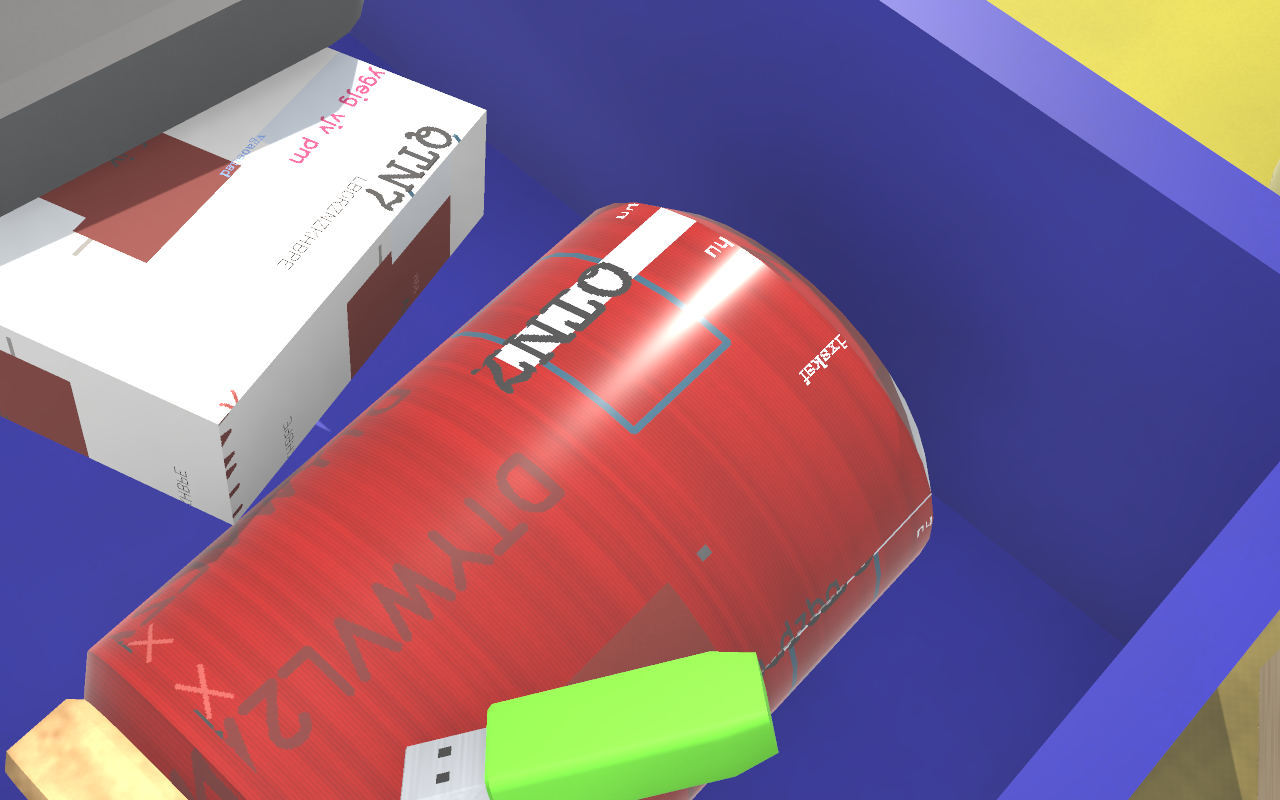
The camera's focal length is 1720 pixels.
Question: Depth to the plug seen at [607, 737], please.
1. 219 mm 2. 366 mm
Answer: 1

Question: I'd like to know which is nearer the camera: the surface at [418, 320] or the surface at [717, 419].
1. the surface at [418, 320] 2. the surface at [717, 419]
Answer: 2

Question: How far is the surface at [717, 419] from the plug seen at [607, 737]?
1. 186 mm 2. 104 mm 3. 58 mm 4. 332 mm
Answer: 3

Question: What's the depth to the surface at [593, 573]?
1. 135 mm 2. 247 mm
Answer: 2

